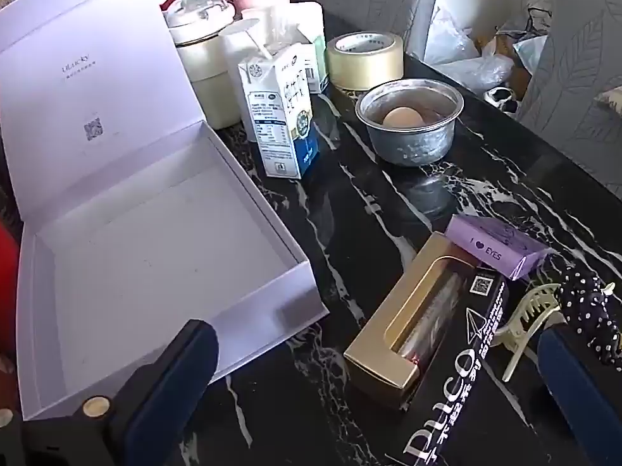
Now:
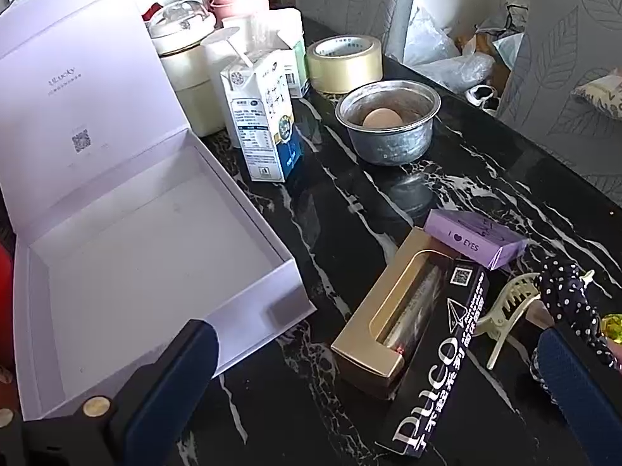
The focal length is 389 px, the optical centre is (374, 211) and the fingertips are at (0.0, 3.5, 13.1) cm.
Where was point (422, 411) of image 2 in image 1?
[435, 424]
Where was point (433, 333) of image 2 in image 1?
[450, 344]
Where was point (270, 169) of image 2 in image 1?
[286, 165]
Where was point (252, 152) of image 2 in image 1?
[268, 147]
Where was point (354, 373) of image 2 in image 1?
[366, 382]
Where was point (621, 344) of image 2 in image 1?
out of view
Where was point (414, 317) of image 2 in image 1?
[431, 326]
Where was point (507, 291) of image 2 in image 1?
[526, 301]
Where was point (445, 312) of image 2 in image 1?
[463, 322]
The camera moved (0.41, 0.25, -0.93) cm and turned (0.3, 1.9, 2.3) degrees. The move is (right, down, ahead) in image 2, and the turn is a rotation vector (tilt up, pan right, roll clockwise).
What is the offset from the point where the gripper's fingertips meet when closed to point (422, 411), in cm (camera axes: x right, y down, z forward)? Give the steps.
In image 1: (435, 424)
Lens distortion: too large to triangulate
Estimated depth ≈ 18.2 cm
Right of the camera ≈ 2.5 cm
Down from the camera ≈ 10.4 cm
From the fingertips = (right, down, depth) - fingertips = (2.5, 10.4, 18.2) - (0.0, 3.5, 13.1) = (2.5, 6.9, 5.1) cm
Between the fingers? no
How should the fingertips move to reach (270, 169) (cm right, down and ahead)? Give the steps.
In image 1: (286, 165)
Lens distortion: small
Without the rotation = (286, 165) rotated by (-0.3, -1.9, -2.3) degrees = (271, 171)
Parallax in y = 171 - 169 = 2 px, too small to triangulate
Estimated depth ≈ 36.1 cm
Right of the camera ≈ -9.9 cm
Down from the camera ≈ -4.0 cm
From the fingertips = (right, down, depth) - fingertips = (-9.9, -4.0, 36.1) - (0.0, 3.5, 13.1) = (-9.9, -7.5, 23.0) cm
Between the fingers? no
